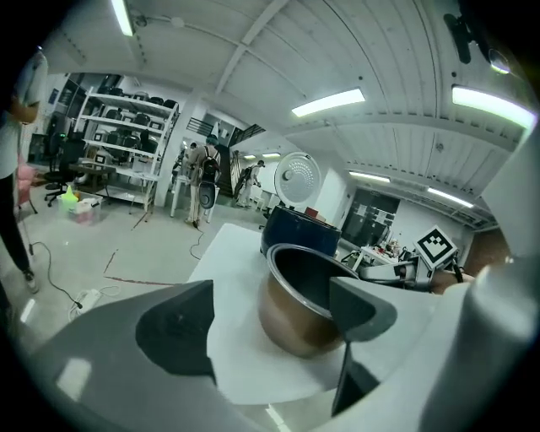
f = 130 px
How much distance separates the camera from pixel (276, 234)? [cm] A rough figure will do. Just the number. 40
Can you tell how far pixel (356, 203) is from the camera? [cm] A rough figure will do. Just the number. 484
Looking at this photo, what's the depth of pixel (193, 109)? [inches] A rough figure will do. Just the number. 79
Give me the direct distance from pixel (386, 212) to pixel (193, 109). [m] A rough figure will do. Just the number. 6.65
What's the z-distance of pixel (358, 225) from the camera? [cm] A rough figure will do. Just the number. 471
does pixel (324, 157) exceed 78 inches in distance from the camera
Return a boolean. True
